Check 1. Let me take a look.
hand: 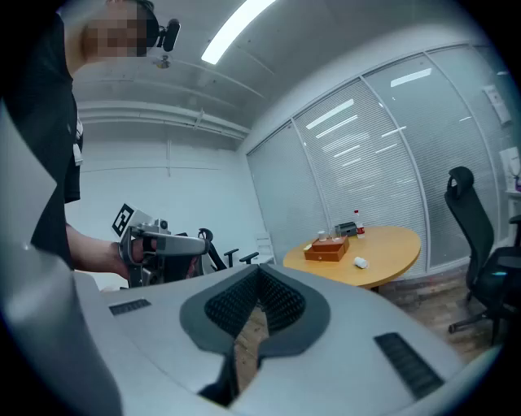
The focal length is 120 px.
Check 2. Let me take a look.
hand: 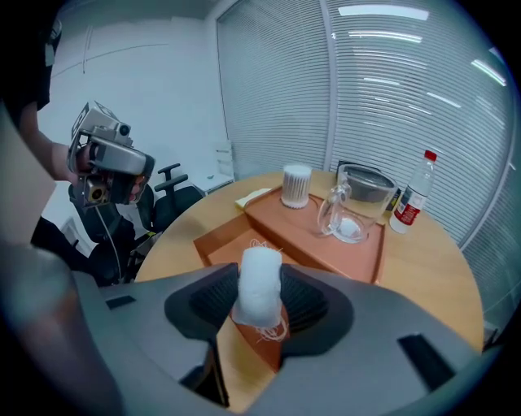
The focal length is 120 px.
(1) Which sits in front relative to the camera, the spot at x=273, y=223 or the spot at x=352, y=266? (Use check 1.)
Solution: The spot at x=352, y=266 is nearer.
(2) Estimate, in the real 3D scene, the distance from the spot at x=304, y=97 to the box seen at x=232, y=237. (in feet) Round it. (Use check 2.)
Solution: 3 ft or so.
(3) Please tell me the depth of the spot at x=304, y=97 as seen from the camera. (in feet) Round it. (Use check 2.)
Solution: Looks like 2 ft.
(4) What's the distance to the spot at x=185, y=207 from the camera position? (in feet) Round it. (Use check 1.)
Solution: Looks like 5 ft.
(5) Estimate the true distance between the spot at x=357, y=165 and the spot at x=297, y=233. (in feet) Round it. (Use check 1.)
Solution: Approximately 4 ft.
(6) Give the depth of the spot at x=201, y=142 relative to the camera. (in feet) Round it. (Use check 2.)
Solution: It's roughly 4 ft from the lens.
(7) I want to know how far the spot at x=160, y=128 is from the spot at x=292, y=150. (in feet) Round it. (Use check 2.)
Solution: It comes to 4 ft.
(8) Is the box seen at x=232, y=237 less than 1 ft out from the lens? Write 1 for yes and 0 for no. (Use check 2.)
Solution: 1
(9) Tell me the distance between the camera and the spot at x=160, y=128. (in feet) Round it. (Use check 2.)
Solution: It's 3 ft away.
